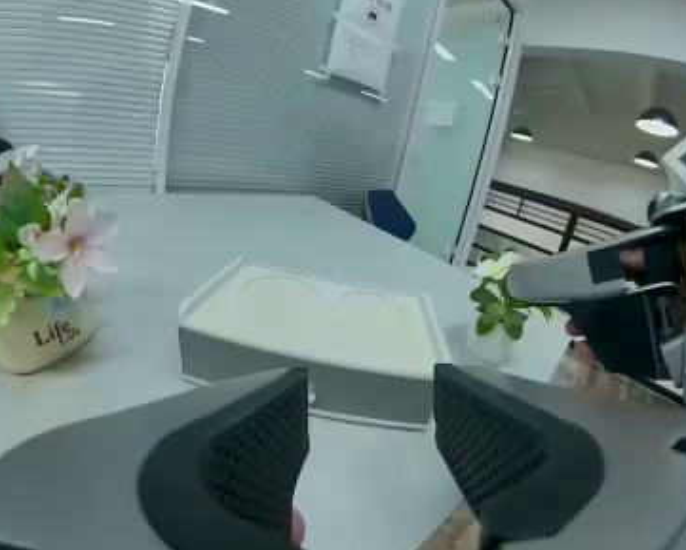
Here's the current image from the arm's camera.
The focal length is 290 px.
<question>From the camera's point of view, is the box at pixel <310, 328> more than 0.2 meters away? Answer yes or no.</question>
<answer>yes</answer>
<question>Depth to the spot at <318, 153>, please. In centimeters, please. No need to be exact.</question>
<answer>111</answer>
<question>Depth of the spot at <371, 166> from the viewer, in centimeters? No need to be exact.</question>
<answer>132</answer>
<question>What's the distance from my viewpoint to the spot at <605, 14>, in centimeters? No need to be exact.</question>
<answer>108</answer>
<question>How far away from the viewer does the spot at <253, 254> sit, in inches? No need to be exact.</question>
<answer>22</answer>
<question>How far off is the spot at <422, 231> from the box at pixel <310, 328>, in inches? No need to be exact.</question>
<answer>71</answer>
